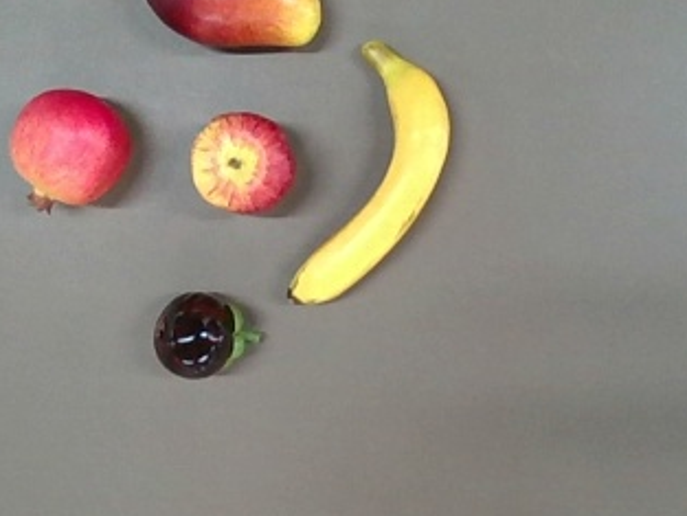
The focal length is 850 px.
the surface at (253, 163) distance from lens: 56.9 cm
direct distance the surface at (207, 374)–the surface at (25, 262): 16.9 cm
the surface at (192, 209) depth: 63.6 cm
3D dist the surface at (264, 308) to the surface at (192, 209): 9.1 cm
distance camera to the surface at (332, 332): 64.0 cm
the surface at (264, 308) z distance from camera: 64.0 cm
camera-to-surface at (207, 374) distance: 60.6 cm
